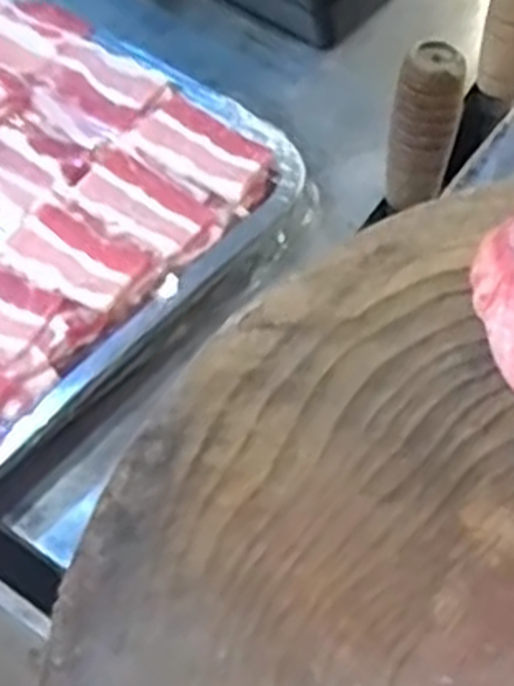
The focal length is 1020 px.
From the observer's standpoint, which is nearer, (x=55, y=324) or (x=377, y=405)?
(x=377, y=405)

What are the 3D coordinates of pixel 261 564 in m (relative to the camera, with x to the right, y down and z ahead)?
(0.002, 0.073, 0.343)

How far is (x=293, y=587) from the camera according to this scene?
1.109ft

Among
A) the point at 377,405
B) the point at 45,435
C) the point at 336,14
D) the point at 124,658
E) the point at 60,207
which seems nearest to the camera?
the point at 124,658

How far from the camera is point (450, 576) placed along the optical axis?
33.2 centimetres

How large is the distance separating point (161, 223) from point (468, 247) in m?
0.174

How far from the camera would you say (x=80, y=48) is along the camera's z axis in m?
0.597

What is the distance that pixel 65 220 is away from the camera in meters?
0.523

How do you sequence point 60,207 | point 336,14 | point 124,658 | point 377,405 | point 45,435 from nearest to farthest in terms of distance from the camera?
point 124,658 → point 377,405 → point 45,435 → point 60,207 → point 336,14

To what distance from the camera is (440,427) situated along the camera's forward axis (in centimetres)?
36.1

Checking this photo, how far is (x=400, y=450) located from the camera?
0.358 metres

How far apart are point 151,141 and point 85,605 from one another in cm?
27.9

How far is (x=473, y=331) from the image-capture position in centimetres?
37.9

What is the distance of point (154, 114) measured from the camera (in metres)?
0.555

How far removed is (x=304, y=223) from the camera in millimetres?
516

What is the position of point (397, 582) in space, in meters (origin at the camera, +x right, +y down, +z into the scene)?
(0.046, 0.077, 0.334)

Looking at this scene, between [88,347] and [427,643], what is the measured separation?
8.96 inches

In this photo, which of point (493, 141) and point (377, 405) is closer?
point (377, 405)

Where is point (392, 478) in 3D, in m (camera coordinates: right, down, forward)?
(0.047, 0.047, 0.353)

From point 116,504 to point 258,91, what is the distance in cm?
31.5

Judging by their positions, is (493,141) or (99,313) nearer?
(99,313)

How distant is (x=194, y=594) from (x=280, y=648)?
1.33 inches

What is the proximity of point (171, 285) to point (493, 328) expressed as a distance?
0.595ft
